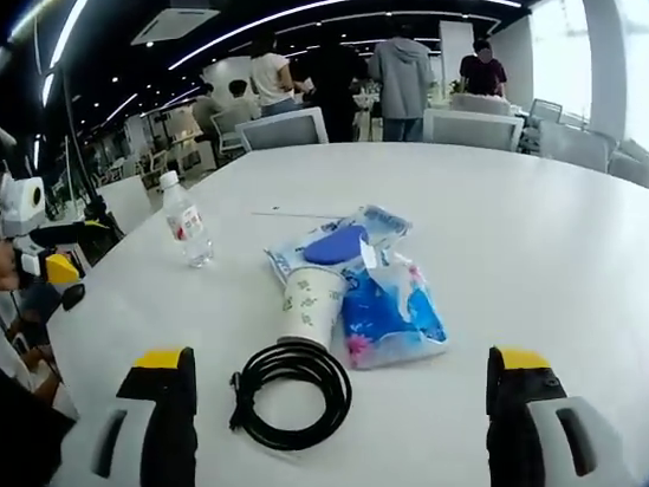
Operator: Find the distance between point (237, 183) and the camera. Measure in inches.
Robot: 30.8 in.
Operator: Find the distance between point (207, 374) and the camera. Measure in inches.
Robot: 9.9 in.
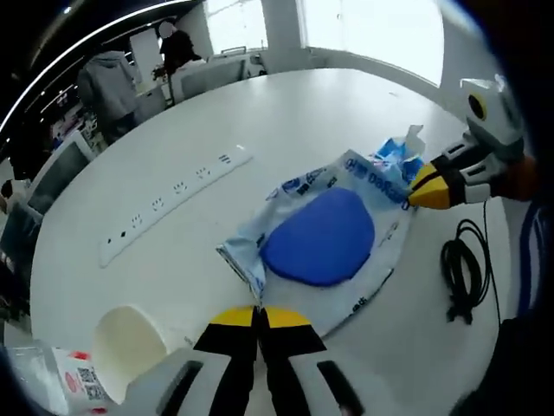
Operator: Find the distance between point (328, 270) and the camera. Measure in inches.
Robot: 5.2 in.
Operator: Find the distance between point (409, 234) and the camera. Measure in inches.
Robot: 6.7 in.
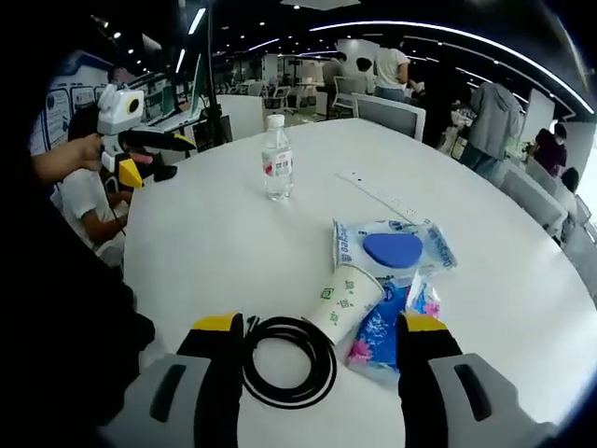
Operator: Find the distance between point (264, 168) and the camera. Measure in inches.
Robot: 14.5 in.
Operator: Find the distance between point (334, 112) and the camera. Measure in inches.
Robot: 120.1 in.
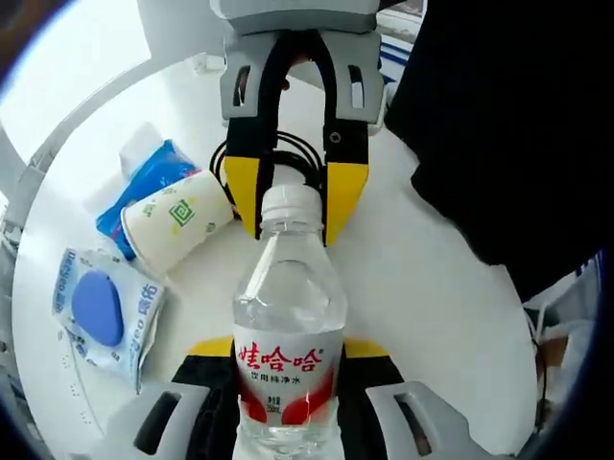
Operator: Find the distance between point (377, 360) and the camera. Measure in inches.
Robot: 2.9 in.
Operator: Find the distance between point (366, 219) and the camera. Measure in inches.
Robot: 7.8 in.
